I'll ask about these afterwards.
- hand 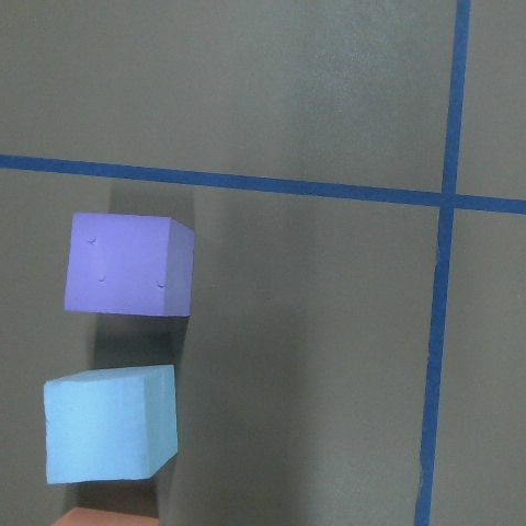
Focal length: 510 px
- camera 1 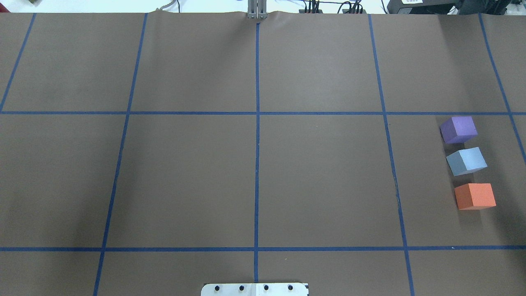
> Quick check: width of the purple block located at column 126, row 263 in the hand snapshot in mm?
80
